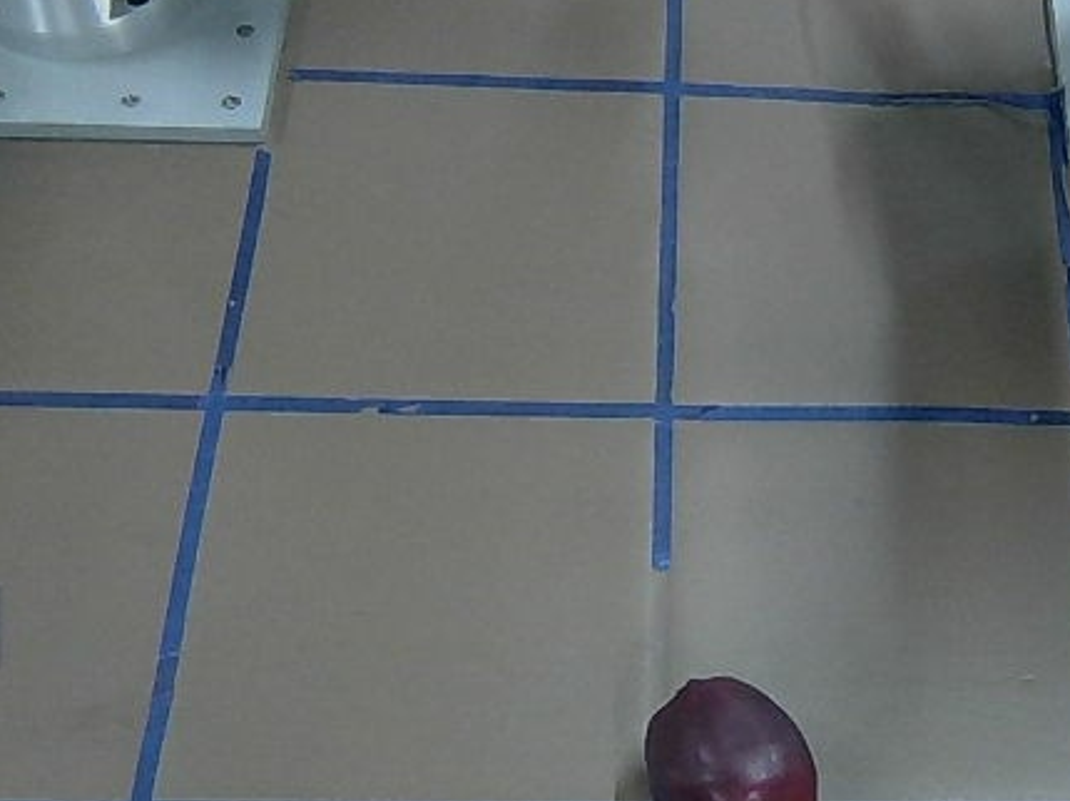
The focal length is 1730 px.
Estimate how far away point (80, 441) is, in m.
0.943
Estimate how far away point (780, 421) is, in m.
0.974
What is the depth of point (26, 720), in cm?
86.3
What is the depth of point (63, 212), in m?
1.026
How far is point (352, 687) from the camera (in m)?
0.876
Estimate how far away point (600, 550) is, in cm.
92.5
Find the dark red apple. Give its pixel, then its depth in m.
(732, 774), 0.793 m
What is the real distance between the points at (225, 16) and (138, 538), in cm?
37.5
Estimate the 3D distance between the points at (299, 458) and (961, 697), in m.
0.381
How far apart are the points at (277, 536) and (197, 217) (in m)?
0.235
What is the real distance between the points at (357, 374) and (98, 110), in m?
0.249
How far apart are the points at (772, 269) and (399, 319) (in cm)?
21.9
